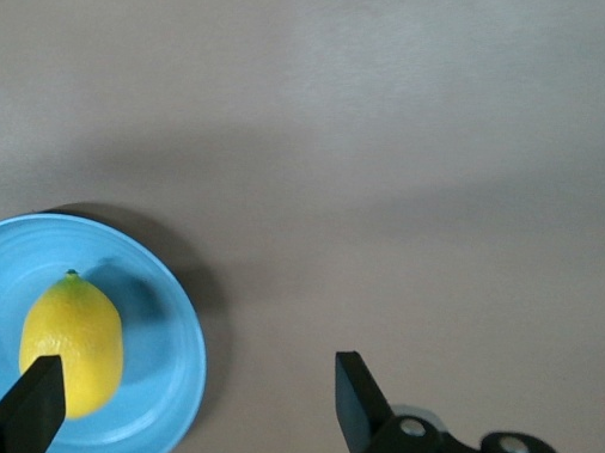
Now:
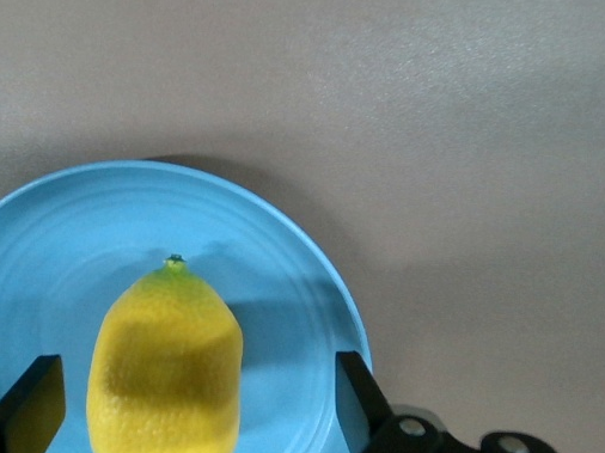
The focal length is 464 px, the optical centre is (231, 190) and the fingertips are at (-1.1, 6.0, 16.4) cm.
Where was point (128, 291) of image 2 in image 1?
[42, 294]
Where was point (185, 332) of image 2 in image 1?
[72, 318]
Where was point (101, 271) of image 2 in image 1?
[34, 282]
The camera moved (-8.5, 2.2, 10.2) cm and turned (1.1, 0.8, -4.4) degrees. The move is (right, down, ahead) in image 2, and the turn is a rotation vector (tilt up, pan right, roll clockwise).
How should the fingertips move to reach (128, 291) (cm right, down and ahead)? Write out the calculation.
In image 1: (42, 294)
Lens distortion: small
With the camera's turn undone = (42, 294) rotated by (-1.1, -0.8, 4.4) degrees = (26, 289)
Shift in x = 26 - 128 = -102 px
Pixels from centre = 26 - 231 = -205 px
Depth = (focal length * move right - pixels from centre * move ahead) / shift = (464 * (-8.5) - (-205) * 10.2) / (-102) = (-3944 - (-2091)) / (-102) = -1853 / (-102) = 18.2 cm
Right of the camera = (x - centre x) * depth / focal length = (128 - 231) * 18.2 / 464 = -4.0 cm
Down from the camera = (y - centre y) * depth / focal length = (291 - 190) * 18.2 / 464 = 4.0 cm
Offset = (right, down, depth) - fingertips = (-4.0, 4.0, 18.2) - (-1.1, 6.0, 16.4) = (-2.9, -2.0, 1.8) cm
Between the fingers? no
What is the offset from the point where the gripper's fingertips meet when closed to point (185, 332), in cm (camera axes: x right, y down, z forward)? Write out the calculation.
In image 1: (72, 318)
Lens distortion: small
With the camera's turn undone = (72, 318) rotated by (-1.1, -0.8, 4.4) degrees = (54, 315)
Shift in x = 54 - 185 = -131 px
Pixels from centre = 54 - 231 = -177 px
Depth = (focal length * move right - pixels from centre * move ahead) / shift = (464 * (-8.5) - (-177) * 10.2) / (-131) = (-3944 - (-1805.4)) / (-131) = -2138.6 / (-131) = 16.3 cm
Right of the camera = (x - centre x) * depth / focal length = (185 - 231) * 16.3 / 464 = -1.6 cm
Down from the camera = (y - centre y) * depth / focal length = (332 - 190) * 16.3 / 464 = 5.0 cm
Offset = (right, down, depth) - fingertips = (-1.6, 5.0, 16.3) - (-1.1, 6.0, 16.4) = (-0.5, -1.0, -0.1) cm
Between the fingers? yes
